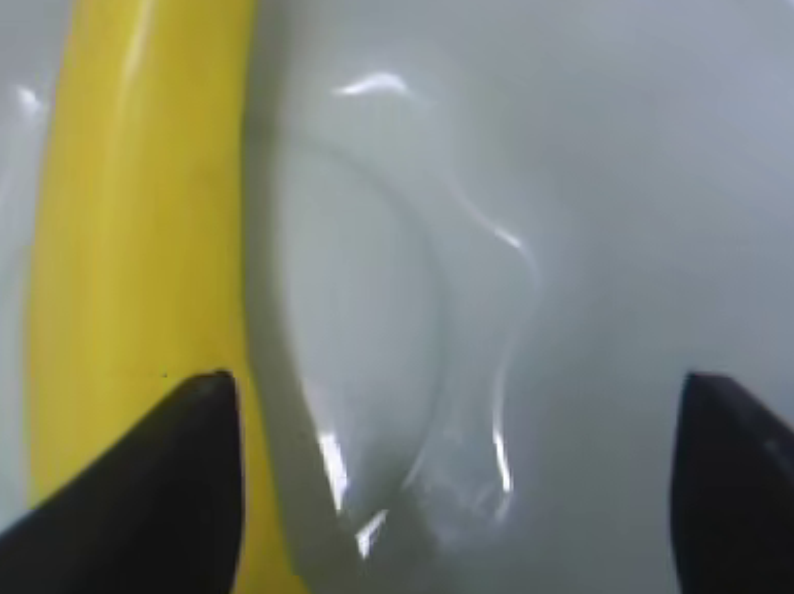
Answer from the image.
> Reading the photo right to left like a line of Arabic text, do you come to the plate near (561, 166) before or after the photo's centre?
before
> Do you agree or disagree: the gripper isn't to the right of the banana near (135, 289) in the wrist camera image.
disagree
> Does moving the banana near (135, 289) to the image centre require increasing its x-coordinate?
yes
